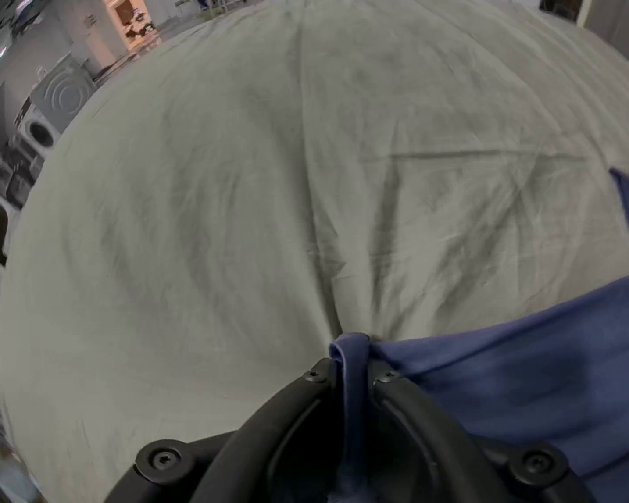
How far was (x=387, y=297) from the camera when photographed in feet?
0.37

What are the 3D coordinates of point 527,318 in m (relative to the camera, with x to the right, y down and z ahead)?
(0.104, 0.034, 0.090)

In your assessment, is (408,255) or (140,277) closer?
(408,255)

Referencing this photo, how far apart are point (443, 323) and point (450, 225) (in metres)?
0.05

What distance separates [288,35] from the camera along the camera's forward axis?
0.886ft

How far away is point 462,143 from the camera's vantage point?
0.14 m

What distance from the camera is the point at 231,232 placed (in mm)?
142

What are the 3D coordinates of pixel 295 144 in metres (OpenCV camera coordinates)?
(-0.014, -0.073, 0.161)

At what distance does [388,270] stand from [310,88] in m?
0.17

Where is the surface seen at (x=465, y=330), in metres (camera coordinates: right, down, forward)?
(0.069, 0.037, 0.097)

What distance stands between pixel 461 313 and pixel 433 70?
0.22 meters

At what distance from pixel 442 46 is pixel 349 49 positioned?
111 mm

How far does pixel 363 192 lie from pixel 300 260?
2.02 inches

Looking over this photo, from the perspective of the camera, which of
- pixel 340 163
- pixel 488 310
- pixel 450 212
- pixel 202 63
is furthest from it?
pixel 202 63

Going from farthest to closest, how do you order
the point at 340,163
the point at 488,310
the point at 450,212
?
the point at 340,163 → the point at 450,212 → the point at 488,310

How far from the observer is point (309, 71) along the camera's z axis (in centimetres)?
20.4

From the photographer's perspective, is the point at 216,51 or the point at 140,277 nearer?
the point at 140,277

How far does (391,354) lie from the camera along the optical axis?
0.344ft

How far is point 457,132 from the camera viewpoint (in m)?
0.14

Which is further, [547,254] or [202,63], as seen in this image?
[202,63]

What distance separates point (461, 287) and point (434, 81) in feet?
0.60

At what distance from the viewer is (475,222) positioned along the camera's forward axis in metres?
0.11

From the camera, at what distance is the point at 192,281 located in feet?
0.44
